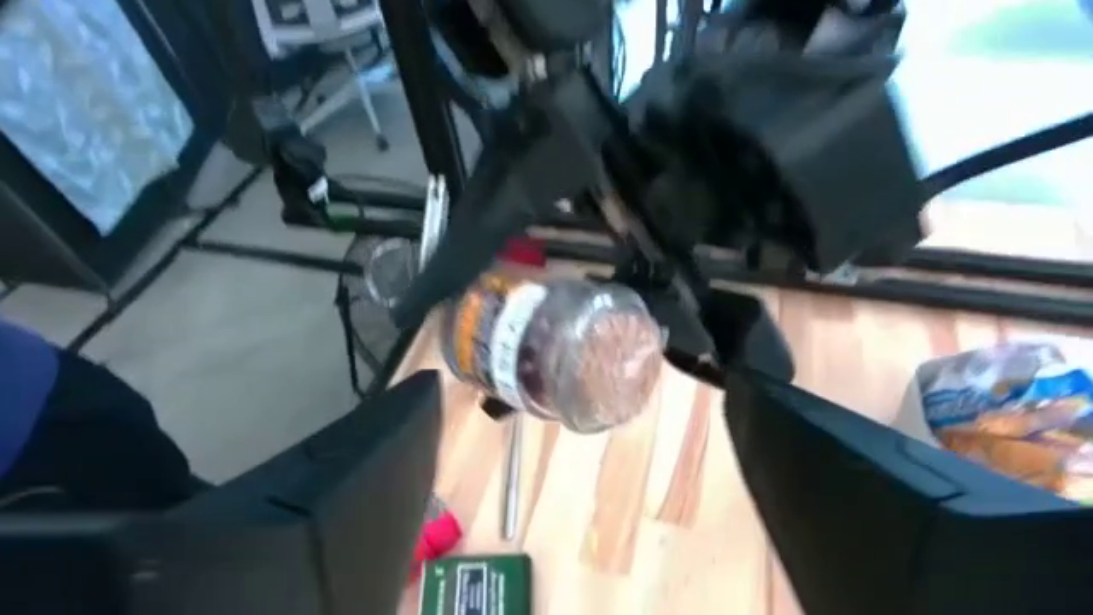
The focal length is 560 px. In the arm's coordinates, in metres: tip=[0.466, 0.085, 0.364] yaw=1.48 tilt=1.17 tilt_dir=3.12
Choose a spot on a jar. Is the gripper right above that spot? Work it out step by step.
Jar: pixel (555, 349)
Spot straight below the gripper: below the picture
Error right in the picture ≈ -0.010 m
Error up in the picture ≈ 0.026 m
Picture right, in the arm's axes = (cos(yaw), sin(yaw)) = (cos(1.48), sin(1.48)) = (0.091, 0.996)
Picture up, in the arm's axes = (-sin(yaw), cos(yaw)) = (-0.996, 0.091)
Move = error right · picture right + error up · picture up = -0.010 · (0.091, 0.996) + 0.026 · (-0.996, 0.091) = (-0.027, -0.008) m
Goal = tip + move = (0.466, 0.085) + (-0.027, -0.008) = (0.439, 0.077) m
Distance to move = √((-0.027)² + (-0.008)²) = 0.028 m
Lined up (within 0.02 m)? 0.028 ≥ 0.02, so no
